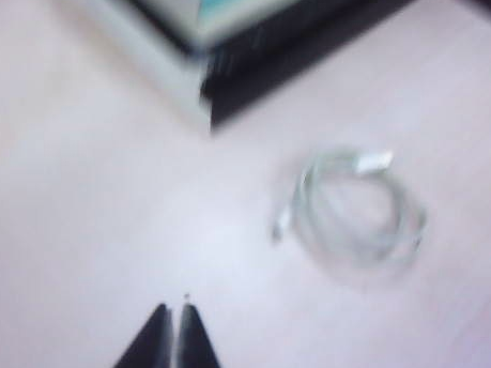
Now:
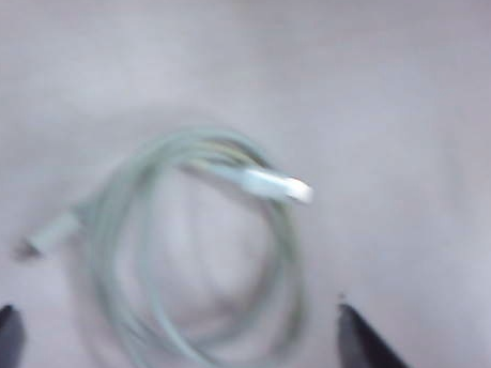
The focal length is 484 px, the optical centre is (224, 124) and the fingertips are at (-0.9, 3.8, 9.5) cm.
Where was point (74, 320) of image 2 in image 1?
[312, 263]
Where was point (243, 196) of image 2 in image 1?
[360, 174]
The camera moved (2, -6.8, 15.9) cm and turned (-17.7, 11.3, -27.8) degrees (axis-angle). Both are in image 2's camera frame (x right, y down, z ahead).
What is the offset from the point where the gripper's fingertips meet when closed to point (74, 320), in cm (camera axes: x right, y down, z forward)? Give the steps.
In image 1: (312, 263)
Lens distortion: small
Corrected for the turn = (312, 263) rotated by (17.7, -11.3, 27.8) degrees = (181, 116)
Parallax in y = 116 - 320 = -204 px
Pixels from centre = 116 - 124 = -8 px
Depth = (focal length × move down - pixels from centre × move ahead) / parallax = (484 × (-6.8) - (-8) × 15.9) / (-204) = (-3291.2 - (-127.2)) / (-204) = -3164 / (-204) = 15.5 cm
Right of the camera = (x - centre x) × depth / focal length = (74 - 224) × 15.5 / 484 = -4.8 cm
Down from the camera = (y - centre y) × depth / focal length = (320 - 124) × 15.5 / 484 = 6.3 cm
Offset = (right, down, depth) - fingertips = (-4.8, 6.3, 15.5) - (-0.9, 3.8, 9.5) = (-3.9, 2.5, 6.0) cm
Would closing now pinch that exact spot? no
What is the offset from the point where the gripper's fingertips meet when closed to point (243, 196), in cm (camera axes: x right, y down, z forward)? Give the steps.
In image 1: (360, 174)
Lens distortion: small
Corrected for the turn = (360, 174) rotated by (17.7, -11.3, 27.8) degrees = (262, 63)
Parallax in y = 63 - 196 = -133 px
Pixels from centre = 63 - 124 = -61 px
Depth = (focal length × move down - pixels from centre × move ahead) / parallax = (484 × (-6.8) - (-61) × 15.9) / (-133) = (-3291.2 - (-969.9)) / (-133) = -2321.3 / (-133) = 17.5 cm
Right of the camera = (x - centre x) × depth / focal length = (243 - 224) × 17.5 / 484 = 0.7 cm
Down from the camera = (y - centre y) × depth / focal length = (196 - 124) × 17.5 / 484 = 2.6 cm
Offset = (right, down, depth) - fingertips = (0.7, 2.6, 17.5) - (-0.9, 3.8, 9.5) = (1.6, -1.2, 8.0) cm
Would closing now pinch that exact spot? no
